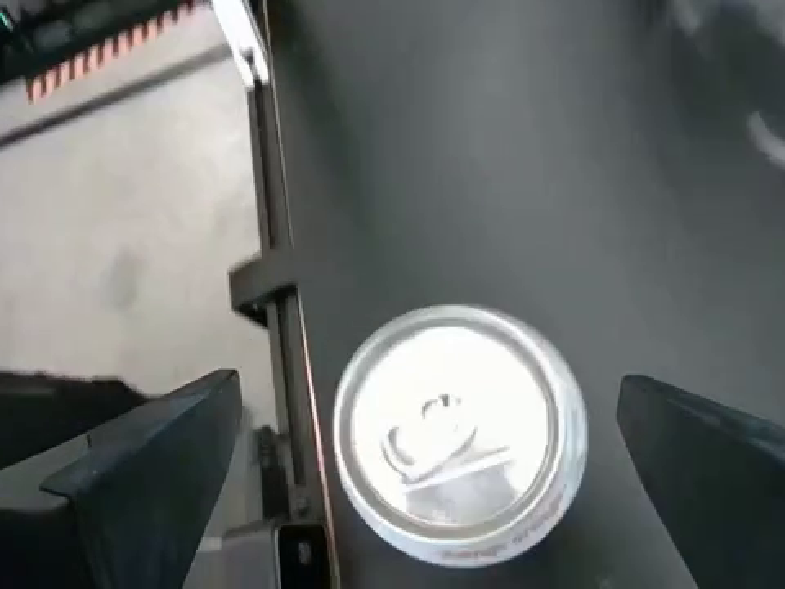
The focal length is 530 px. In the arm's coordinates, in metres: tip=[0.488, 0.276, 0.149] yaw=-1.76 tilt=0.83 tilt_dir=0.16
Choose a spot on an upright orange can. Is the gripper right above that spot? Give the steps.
Upright orange can: at (460, 429)
Spot straight below the gripper: (457, 407)
Error right in the picture ~ 0.000 m
Error up in the picture ~ -0.005 m
Picture right, in the arm's axes = (cos(yaw), sin(yaw)) = (cos(-1.76), sin(-1.76)) = (-0.188, -0.982)
Picture up, in the arm's axes = (-sin(yaw), cos(yaw)) = (0.982, -0.188)
Move = error right * picture right + error up * picture up = 0.000 * (-0.188, -0.982) + (-0.005) * (0.982, -0.188) = (-0.005, 0.001) m
New position = tip + move = (0.488, 0.276) + (-0.005, 0.001) = (0.483, 0.277) m
Distance to move = sqrt((-0.005)**2 + 0.001**2) = 0.005 m
Lined up (within 0.02 m)? 0.005 < 0.02, so yes
